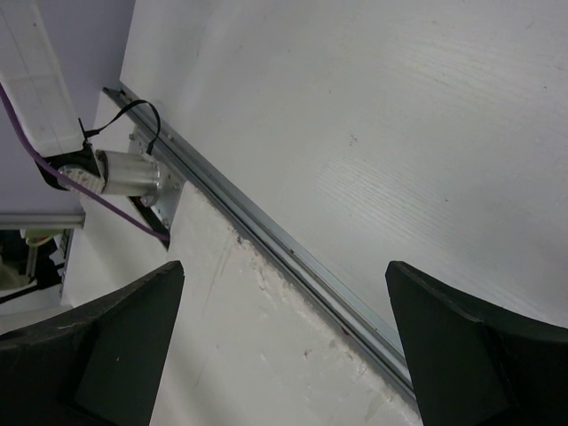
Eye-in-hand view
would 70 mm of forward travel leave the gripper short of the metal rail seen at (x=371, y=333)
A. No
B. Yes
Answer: A
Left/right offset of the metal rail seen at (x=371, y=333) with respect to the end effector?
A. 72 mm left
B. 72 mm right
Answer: B
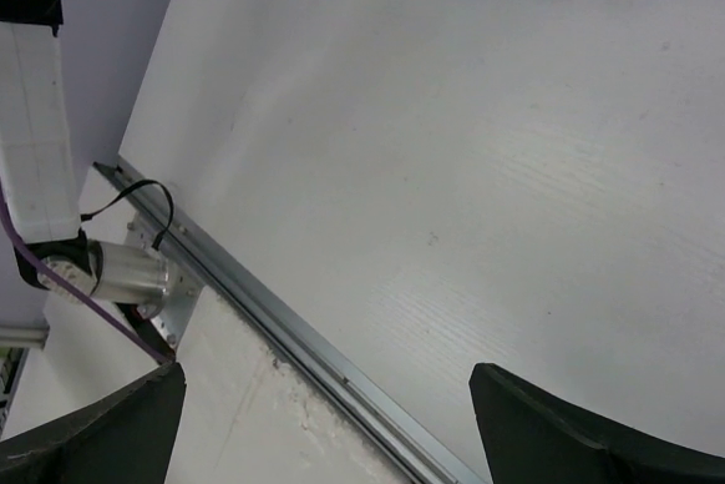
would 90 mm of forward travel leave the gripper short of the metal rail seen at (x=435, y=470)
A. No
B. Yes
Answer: A
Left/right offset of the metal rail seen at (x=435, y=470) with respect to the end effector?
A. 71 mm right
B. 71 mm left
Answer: A
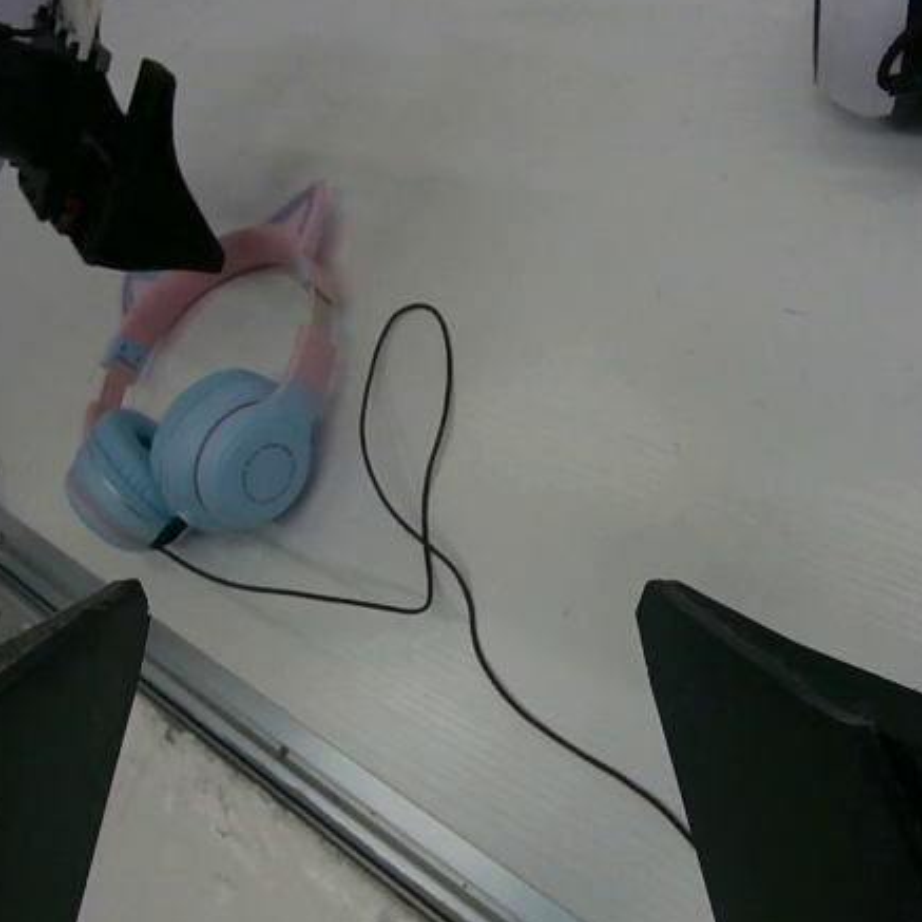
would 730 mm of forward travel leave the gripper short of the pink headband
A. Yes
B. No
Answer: B
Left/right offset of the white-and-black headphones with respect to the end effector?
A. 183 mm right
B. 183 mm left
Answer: A
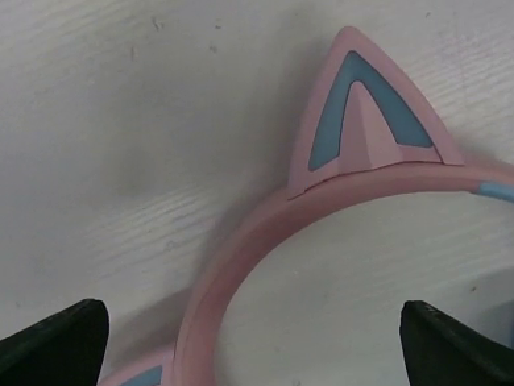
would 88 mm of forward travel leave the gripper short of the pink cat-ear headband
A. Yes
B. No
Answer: B
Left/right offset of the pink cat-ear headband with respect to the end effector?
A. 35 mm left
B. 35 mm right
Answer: B
